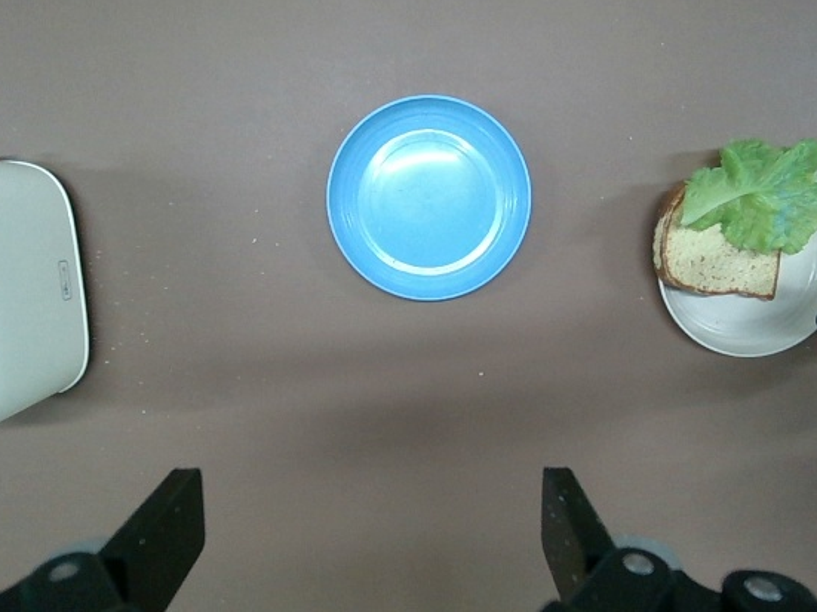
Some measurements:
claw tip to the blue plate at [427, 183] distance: 43.5cm
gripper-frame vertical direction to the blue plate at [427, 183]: up
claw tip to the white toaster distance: 42.9cm
